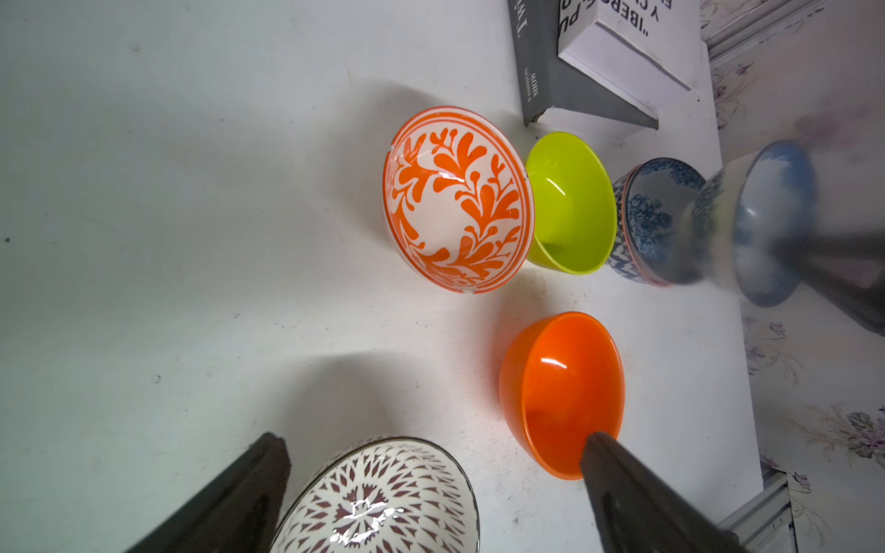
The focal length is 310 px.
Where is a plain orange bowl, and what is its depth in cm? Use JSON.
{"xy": [560, 383], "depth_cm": 27.4}
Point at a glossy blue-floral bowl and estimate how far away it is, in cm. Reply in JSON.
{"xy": [757, 200], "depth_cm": 26.5}
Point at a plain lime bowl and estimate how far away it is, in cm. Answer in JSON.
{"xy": [576, 212], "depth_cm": 29.8}
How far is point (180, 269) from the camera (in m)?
0.17
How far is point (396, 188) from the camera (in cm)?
21.2
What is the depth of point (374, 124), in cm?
23.8
